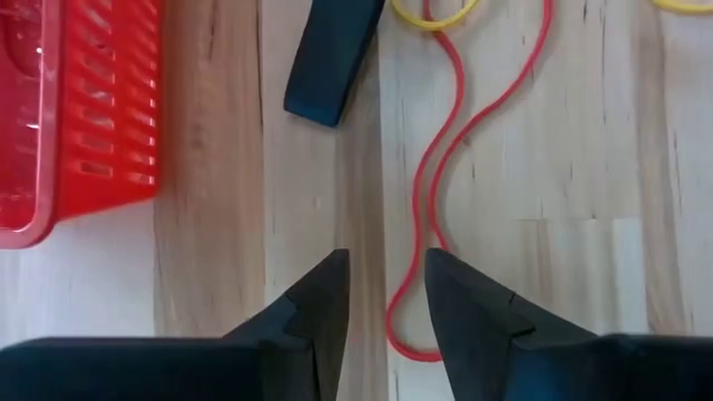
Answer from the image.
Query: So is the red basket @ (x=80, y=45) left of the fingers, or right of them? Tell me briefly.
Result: I'm going with left.
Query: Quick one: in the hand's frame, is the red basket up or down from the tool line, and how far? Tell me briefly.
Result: Roughly 6.2 cm up.
